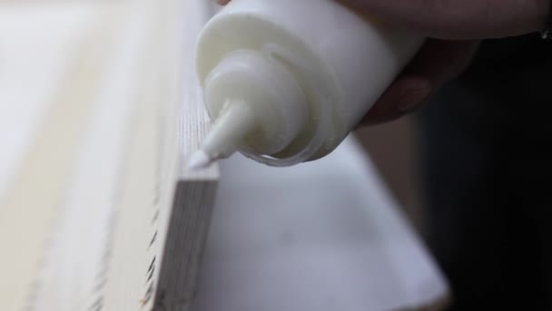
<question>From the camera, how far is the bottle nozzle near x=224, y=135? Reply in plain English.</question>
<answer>Depth: 22.7 cm.</answer>
